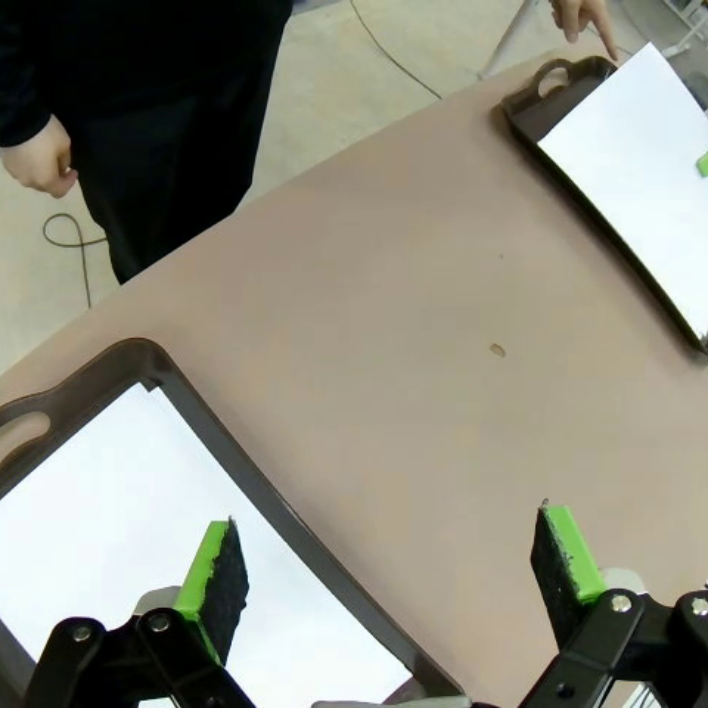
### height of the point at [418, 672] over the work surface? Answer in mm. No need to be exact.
15

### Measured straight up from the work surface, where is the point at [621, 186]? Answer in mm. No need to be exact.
42

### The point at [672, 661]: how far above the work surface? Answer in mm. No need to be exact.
328

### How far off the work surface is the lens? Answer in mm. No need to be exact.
404

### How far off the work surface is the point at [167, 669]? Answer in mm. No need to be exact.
302

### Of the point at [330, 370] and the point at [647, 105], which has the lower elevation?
point at [330, 370]

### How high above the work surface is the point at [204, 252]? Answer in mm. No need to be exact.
0

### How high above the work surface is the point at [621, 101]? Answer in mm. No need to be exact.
98

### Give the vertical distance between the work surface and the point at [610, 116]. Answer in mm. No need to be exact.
83

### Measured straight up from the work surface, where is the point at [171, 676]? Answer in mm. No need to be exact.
304

